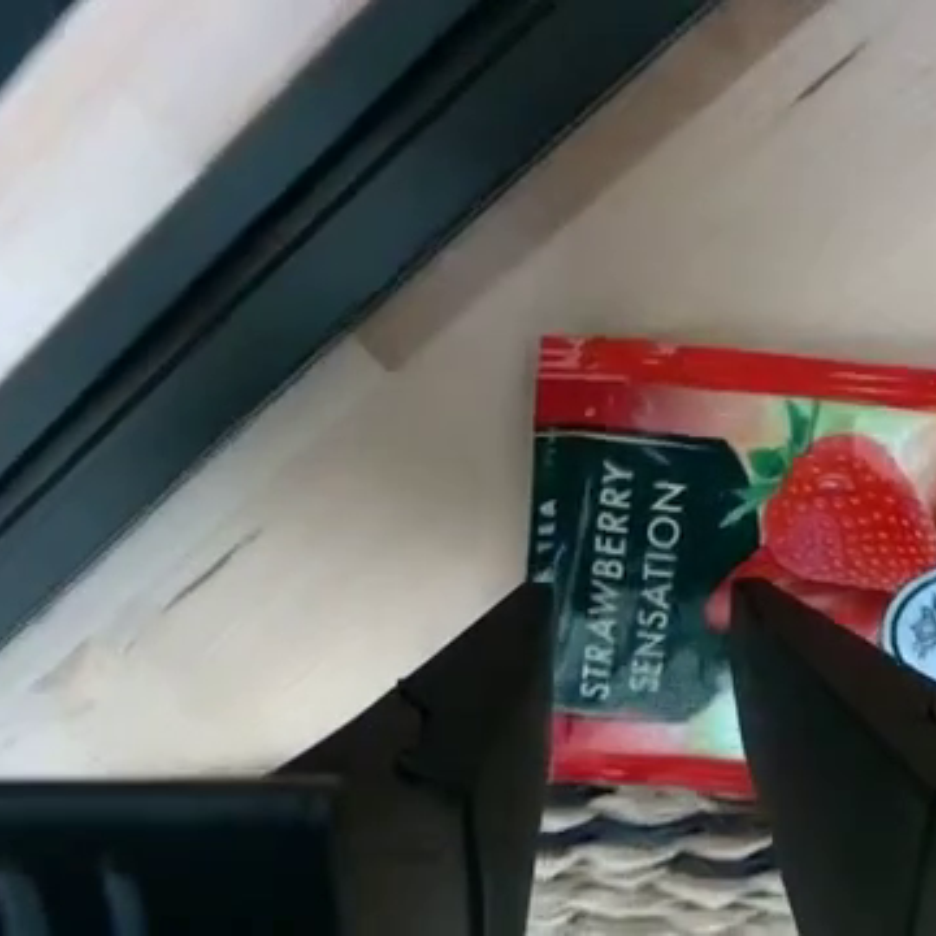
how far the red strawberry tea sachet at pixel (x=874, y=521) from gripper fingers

About 3.1 centimetres

